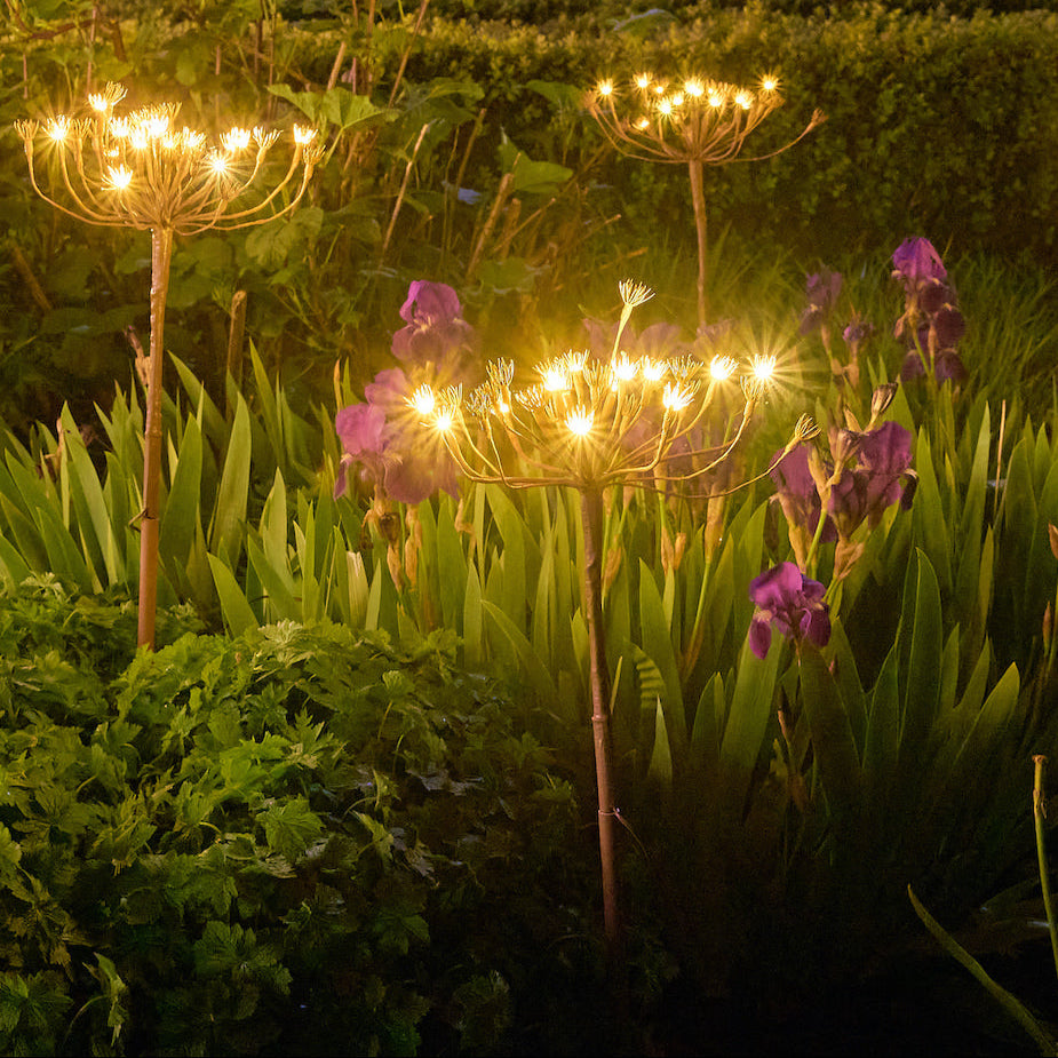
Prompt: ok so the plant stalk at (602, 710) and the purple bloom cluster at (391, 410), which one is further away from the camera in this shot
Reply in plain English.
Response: The purple bloom cluster is more distant.

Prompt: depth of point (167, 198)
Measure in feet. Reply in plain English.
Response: Maybe 6.1 feet.

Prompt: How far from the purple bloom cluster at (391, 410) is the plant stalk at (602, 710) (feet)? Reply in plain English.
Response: Around 2.0 feet, point to point.

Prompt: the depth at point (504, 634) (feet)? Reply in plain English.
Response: Roughly 6.7 feet from the viewpoint.

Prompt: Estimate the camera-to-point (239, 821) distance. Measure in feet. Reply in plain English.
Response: The camera is 5.5 feet from point (239, 821).

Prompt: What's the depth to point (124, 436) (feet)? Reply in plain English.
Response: Looks like 8.5 feet.

